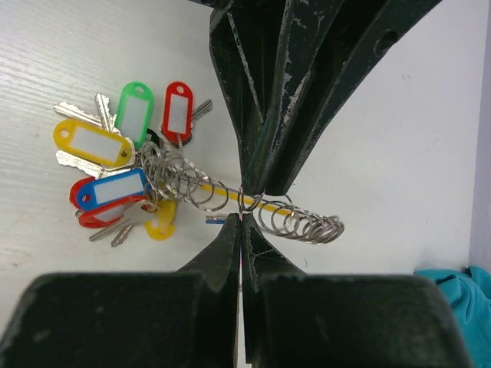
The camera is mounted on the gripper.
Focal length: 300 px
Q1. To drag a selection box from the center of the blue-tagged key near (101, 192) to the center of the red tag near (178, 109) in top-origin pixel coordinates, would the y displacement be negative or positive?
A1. Negative.

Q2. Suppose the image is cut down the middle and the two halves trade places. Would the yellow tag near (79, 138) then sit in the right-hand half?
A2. Yes.

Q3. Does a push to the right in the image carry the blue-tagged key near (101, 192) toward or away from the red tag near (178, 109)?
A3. Toward.

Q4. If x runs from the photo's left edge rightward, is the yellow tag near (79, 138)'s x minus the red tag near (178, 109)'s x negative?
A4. Yes.

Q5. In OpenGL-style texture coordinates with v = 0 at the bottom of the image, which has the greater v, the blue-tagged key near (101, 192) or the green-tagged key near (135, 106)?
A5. The green-tagged key.

